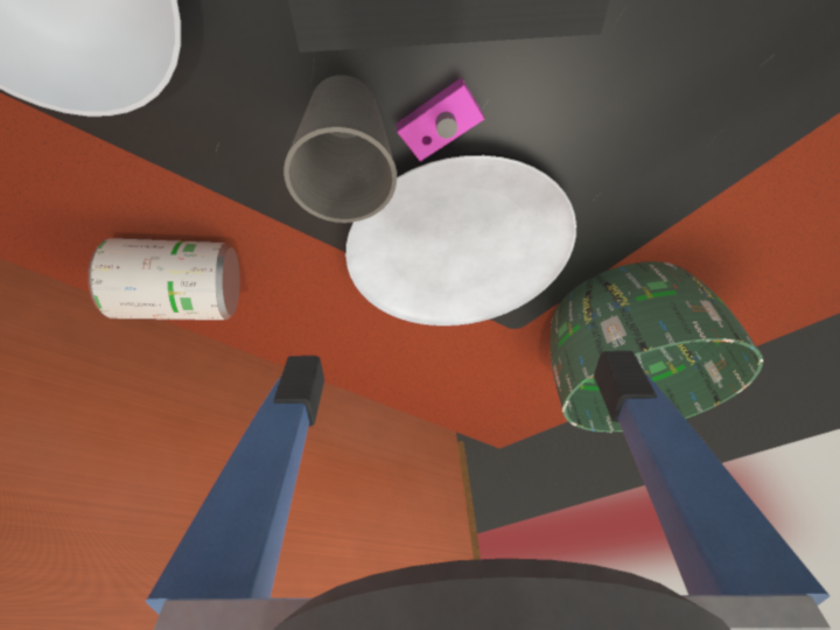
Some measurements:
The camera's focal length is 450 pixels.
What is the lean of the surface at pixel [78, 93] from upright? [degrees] 32
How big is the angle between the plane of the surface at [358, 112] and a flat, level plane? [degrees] 83
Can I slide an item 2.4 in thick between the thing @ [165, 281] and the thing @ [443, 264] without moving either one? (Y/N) Y
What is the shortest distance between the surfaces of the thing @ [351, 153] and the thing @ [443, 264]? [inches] 1.5
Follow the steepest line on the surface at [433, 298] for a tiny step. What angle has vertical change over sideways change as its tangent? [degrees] 12
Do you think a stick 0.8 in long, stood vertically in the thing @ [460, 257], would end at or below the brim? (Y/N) N
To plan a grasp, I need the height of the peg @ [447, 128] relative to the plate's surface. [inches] 0.4
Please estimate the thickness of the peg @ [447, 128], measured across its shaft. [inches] 0.6
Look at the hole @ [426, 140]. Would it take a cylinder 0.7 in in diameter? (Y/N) N
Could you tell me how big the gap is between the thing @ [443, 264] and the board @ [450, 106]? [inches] 0.2
